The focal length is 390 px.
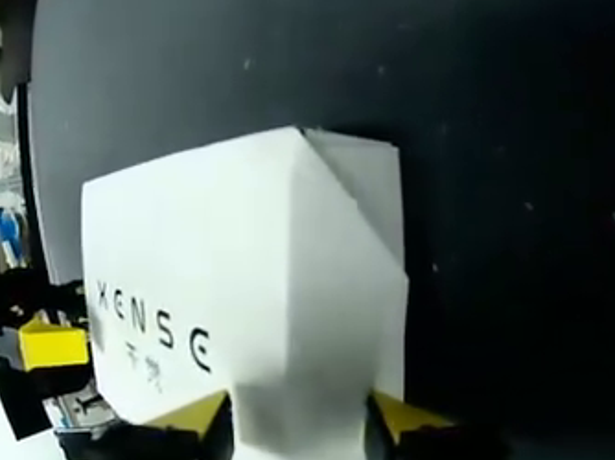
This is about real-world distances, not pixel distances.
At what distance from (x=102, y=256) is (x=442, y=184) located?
17.4 cm

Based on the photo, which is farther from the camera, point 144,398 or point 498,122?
point 144,398

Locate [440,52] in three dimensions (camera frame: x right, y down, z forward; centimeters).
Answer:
(3.8, -5.1, 9.7)

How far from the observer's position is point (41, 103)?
51.5 centimetres

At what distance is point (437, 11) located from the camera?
9.4 cm

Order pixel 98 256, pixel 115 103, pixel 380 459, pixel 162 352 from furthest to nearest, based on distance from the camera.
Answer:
pixel 115 103
pixel 98 256
pixel 162 352
pixel 380 459

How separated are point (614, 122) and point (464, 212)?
5.0 cm

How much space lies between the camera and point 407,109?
108mm

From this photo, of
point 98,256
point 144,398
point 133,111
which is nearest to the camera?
point 144,398

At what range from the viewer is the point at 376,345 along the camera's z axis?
0.113 metres

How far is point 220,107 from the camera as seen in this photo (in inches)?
6.65

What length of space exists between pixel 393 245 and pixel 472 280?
2.6cm

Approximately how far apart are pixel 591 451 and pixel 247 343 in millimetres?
114

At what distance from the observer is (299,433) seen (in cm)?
10.1

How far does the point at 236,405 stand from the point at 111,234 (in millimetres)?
112

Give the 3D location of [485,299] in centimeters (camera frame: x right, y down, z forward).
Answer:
(5.1, 1.9, 10.2)

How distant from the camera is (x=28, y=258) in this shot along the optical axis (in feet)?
3.525

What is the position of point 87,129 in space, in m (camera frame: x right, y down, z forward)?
(-0.212, -0.100, 0.323)

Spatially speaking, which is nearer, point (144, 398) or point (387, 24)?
point (387, 24)

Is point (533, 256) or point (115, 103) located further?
point (115, 103)

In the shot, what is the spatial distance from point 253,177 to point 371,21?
0.064m

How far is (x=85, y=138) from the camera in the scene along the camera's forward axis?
0.329 metres

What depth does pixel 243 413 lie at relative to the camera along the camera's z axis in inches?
4.38
